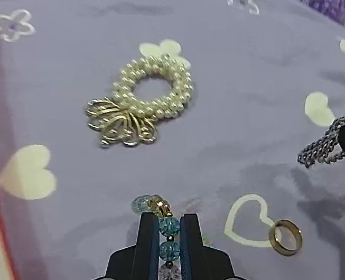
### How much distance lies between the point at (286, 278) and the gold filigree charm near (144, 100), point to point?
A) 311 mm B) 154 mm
B)

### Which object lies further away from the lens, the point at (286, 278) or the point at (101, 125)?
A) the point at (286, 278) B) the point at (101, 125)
B)

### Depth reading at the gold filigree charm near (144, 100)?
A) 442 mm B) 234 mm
B)

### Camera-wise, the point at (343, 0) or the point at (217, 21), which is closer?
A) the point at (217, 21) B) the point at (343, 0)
A)

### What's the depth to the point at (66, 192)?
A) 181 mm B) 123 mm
A)

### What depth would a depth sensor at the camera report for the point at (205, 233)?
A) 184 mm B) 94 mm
A)

